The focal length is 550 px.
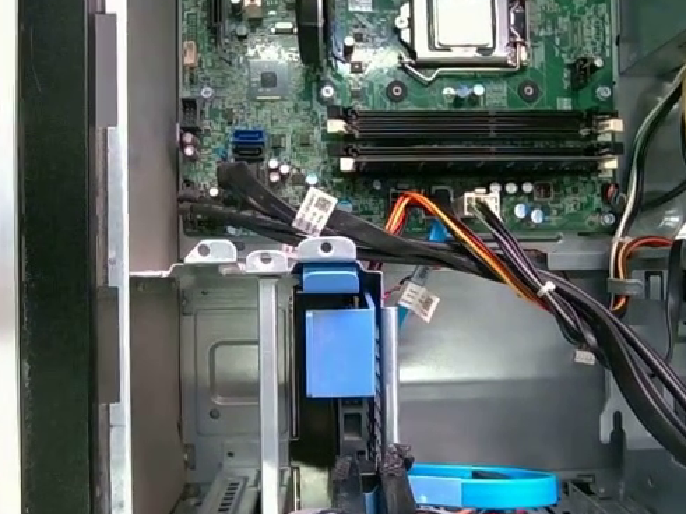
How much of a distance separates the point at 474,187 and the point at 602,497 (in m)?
0.19

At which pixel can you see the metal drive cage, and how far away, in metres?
(220,383), 0.313 metres

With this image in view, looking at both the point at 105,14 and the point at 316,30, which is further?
the point at 316,30

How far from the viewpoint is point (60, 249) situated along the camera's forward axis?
14.4cm

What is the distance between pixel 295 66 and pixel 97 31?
0.549 feet

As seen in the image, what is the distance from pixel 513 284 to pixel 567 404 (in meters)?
0.12

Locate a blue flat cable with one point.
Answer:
(485, 490)

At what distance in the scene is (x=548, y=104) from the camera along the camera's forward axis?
0.31m

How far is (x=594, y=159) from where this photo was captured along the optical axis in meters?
0.29

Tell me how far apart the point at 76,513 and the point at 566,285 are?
0.22 m

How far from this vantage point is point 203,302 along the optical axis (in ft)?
1.03

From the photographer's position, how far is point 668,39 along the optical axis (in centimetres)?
28.2

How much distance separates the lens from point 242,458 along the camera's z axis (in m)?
0.31

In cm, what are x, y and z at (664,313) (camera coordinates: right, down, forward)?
(15.3, 2.7, 26.2)

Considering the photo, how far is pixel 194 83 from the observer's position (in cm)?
30.4

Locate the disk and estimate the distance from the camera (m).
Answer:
[336,412], 0.169 m

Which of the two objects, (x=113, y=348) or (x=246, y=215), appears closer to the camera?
(x=113, y=348)

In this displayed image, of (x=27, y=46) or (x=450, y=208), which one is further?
(x=450, y=208)

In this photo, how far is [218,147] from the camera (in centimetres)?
30.2

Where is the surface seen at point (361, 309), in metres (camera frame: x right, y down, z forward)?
(0.005, 0.016, 0.165)
